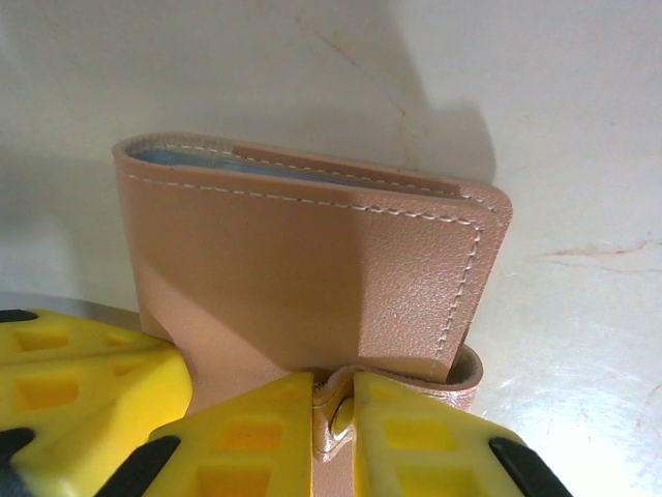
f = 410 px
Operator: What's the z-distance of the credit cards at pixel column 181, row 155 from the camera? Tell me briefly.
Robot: Looks like 8.3cm.
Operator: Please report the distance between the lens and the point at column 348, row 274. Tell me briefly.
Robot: 7.7cm.
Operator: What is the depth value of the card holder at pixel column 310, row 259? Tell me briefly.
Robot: Roughly 7.7cm.
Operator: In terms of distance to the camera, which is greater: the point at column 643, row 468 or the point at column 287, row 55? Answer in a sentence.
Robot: I'd go with the point at column 643, row 468.
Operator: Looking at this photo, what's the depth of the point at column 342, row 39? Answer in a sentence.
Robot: I'd estimate 7.3cm.
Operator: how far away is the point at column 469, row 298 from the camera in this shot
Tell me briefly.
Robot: 7.7cm, roughly.
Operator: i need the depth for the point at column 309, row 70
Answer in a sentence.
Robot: It's 7.6cm away.
